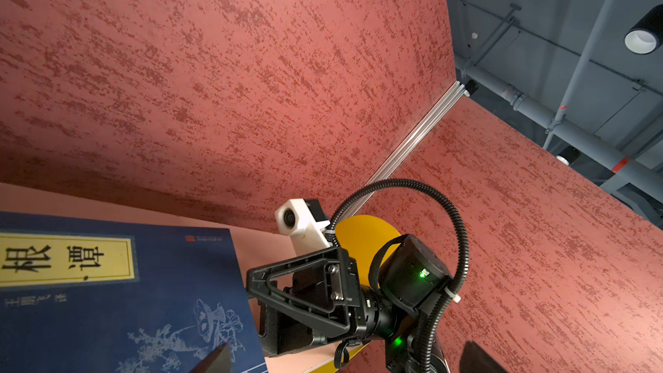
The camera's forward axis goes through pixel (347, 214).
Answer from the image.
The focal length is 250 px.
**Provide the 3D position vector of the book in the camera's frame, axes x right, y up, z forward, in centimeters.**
[-14.4, -5.0, 15.8]

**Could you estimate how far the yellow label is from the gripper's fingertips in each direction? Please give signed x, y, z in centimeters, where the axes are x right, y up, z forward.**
[-16.9, 2.4, 5.7]

